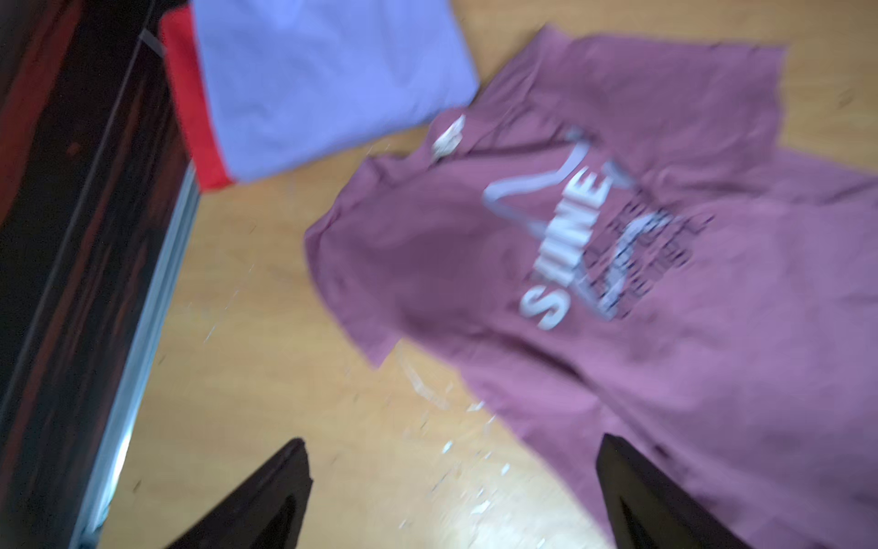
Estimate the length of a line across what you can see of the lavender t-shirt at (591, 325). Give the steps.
Actual size ~ 36.4 cm
Opposite edges: (591, 37), (591, 513)
Size in the image = 513 - 37 = 476 px
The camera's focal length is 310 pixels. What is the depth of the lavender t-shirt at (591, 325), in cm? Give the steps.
Depth = focal length * actual size / size in the image = 310 * 36.4 / 476 = 23.7 cm
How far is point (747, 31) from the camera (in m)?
0.262
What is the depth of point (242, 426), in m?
0.258
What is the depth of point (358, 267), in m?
0.267
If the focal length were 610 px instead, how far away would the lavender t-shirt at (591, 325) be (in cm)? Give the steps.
Depth = focal length * actual size / size in the image = 610 * 36.4 / 476 = 46.6 cm
